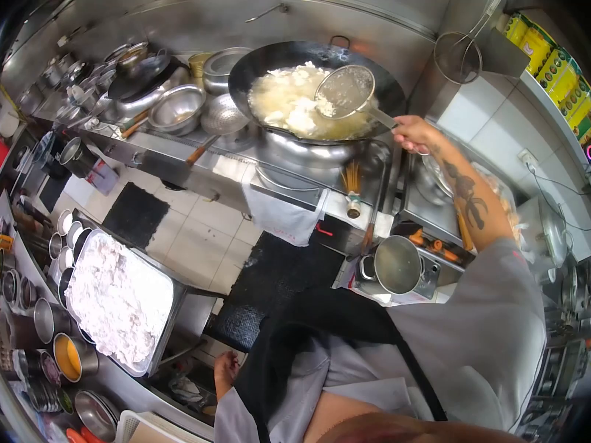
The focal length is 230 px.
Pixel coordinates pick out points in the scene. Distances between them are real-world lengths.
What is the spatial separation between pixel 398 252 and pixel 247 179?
769mm

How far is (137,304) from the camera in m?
0.514

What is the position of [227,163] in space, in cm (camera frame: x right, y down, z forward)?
(-26.5, -22.8, 84.6)

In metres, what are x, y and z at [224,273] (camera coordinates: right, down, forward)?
(-0.470, 0.347, 1.441)

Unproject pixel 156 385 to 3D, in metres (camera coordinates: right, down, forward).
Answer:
(-0.594, 0.712, 0.647)

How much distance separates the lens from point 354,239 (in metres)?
1.494

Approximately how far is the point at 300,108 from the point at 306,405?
0.801m

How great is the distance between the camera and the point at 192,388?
0.681 meters

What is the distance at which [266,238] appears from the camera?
5.158 ft

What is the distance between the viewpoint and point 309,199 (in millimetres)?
812

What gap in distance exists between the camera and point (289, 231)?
1.096 meters

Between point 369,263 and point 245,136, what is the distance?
81.1cm

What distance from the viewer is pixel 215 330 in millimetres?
1279

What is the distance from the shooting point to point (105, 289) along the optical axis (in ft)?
1.555

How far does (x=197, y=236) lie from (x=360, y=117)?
132.5 centimetres

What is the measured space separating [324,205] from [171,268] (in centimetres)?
123.3

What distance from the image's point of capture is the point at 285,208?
0.899m

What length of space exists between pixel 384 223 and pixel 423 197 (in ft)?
0.731
